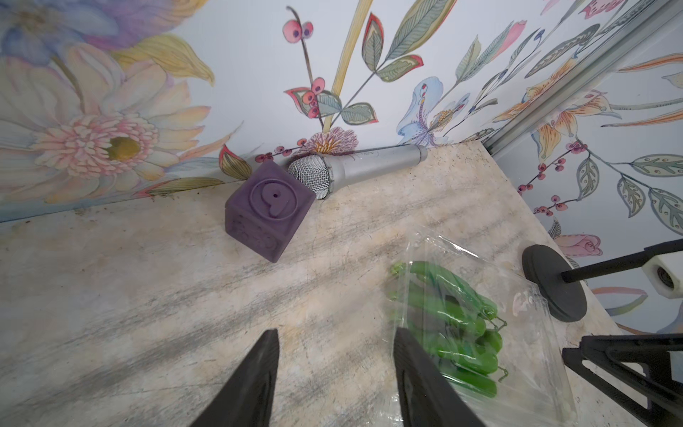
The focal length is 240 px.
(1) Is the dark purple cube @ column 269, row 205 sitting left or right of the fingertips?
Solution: left
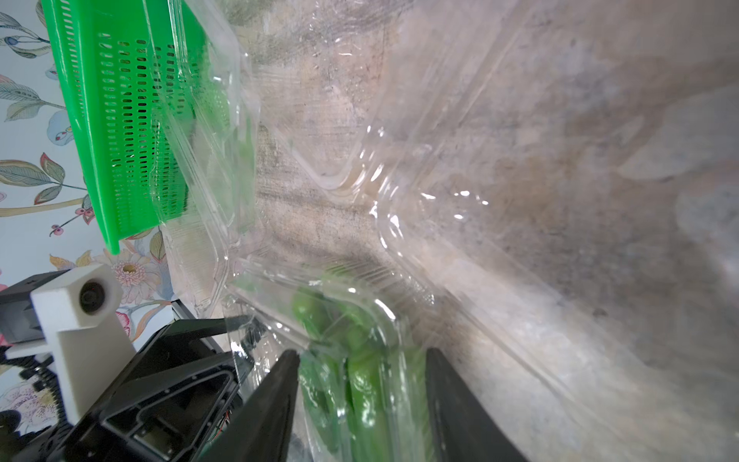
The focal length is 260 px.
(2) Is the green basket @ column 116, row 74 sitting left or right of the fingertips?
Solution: left
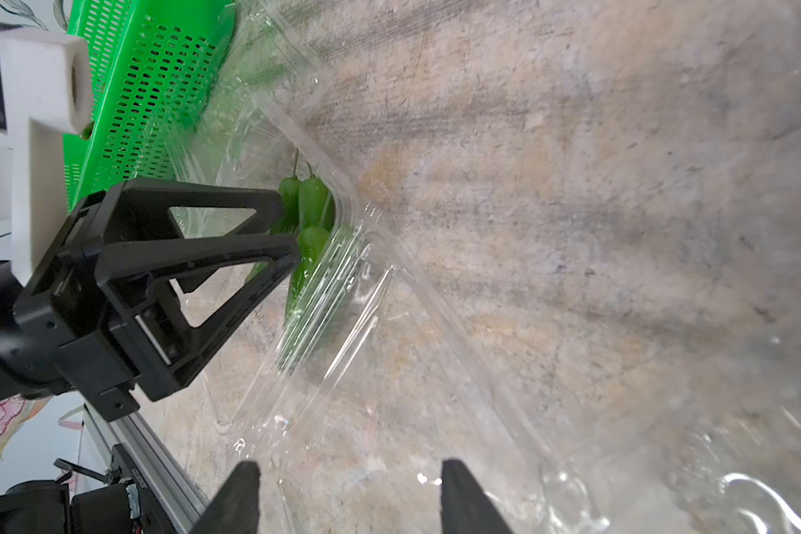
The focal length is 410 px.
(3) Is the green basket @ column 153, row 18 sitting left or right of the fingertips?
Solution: left
